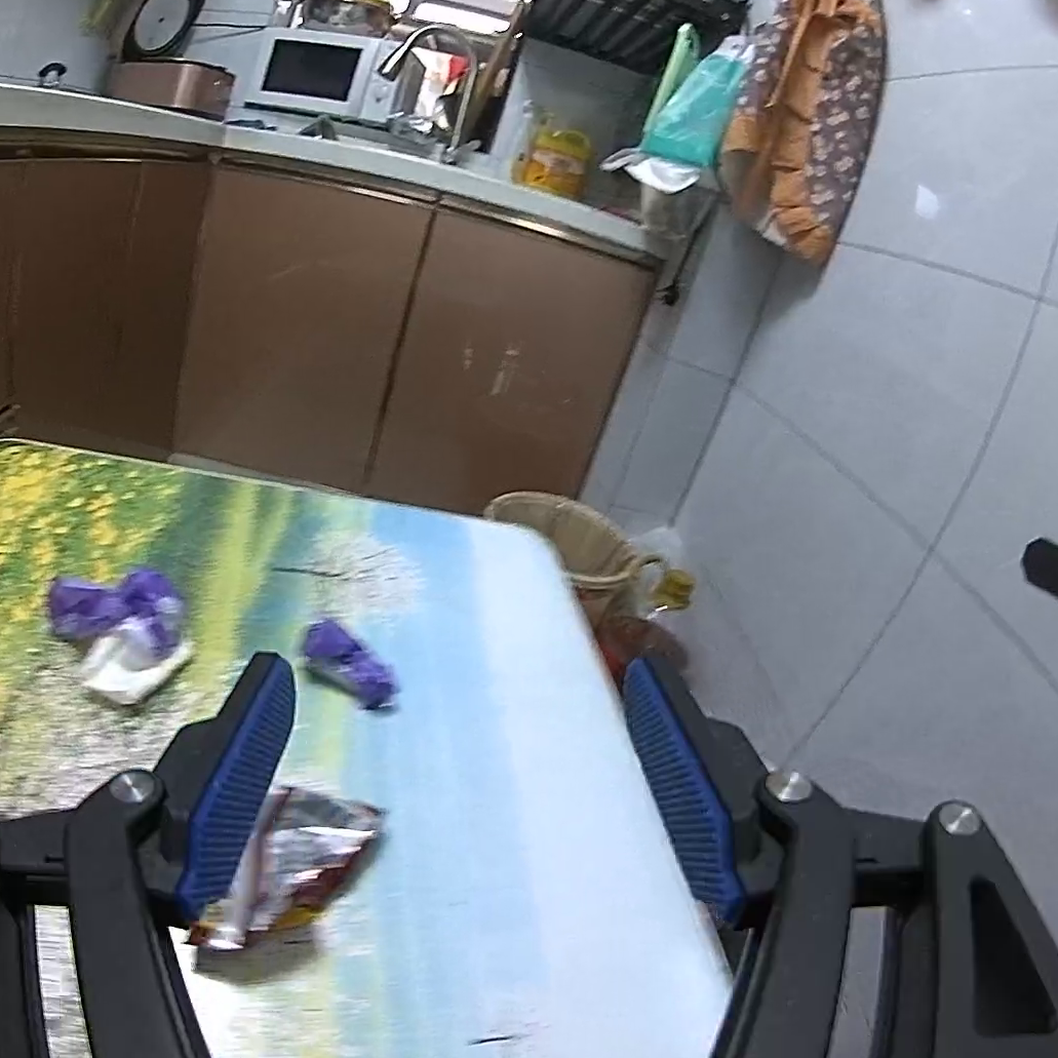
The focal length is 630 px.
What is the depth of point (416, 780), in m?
0.339
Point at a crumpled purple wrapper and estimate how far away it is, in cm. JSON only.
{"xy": [117, 611], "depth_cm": 33.8}
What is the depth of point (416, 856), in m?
0.293
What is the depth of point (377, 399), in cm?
127.5
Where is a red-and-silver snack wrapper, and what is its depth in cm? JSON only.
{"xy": [307, 862], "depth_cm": 25.6}
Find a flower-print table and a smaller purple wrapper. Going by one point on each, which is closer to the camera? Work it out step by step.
Flower-print table: pixel (522, 831), depth ≈ 32.3 cm
Smaller purple wrapper: pixel (353, 664), depth ≈ 37.9 cm
Depths: 32.3 < 37.9
Closer to the camera: flower-print table
